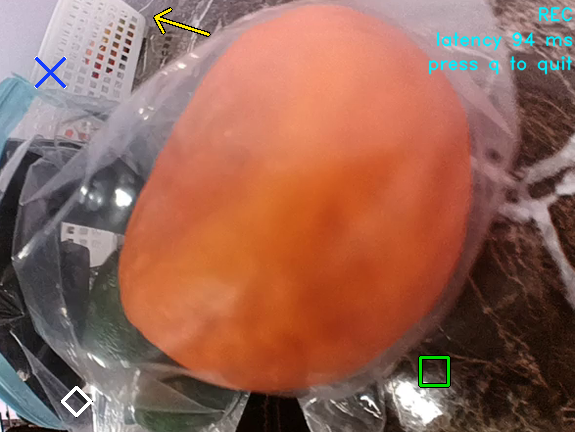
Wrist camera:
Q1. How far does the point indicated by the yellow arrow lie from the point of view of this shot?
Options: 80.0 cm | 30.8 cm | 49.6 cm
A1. 30.8 cm

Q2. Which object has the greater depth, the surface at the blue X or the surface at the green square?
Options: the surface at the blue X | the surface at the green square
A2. the surface at the blue X

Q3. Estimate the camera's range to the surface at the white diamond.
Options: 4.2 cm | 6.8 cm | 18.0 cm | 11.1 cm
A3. 11.1 cm

